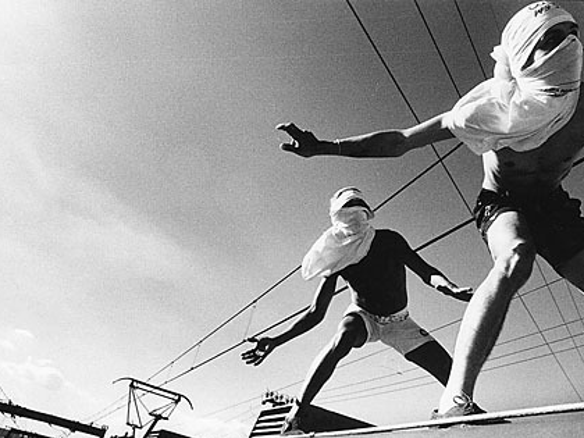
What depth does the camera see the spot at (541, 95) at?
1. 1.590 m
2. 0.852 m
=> 1. 1.590 m
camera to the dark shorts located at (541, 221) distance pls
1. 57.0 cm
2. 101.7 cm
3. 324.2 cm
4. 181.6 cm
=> 4. 181.6 cm
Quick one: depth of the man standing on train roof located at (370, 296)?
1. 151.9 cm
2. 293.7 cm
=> 2. 293.7 cm
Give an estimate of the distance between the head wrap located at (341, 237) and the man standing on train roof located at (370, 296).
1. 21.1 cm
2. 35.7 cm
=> 2. 35.7 cm
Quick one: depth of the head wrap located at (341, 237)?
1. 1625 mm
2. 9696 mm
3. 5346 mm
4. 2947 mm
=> 4. 2947 mm
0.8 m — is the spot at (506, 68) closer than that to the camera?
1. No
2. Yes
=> 1. No
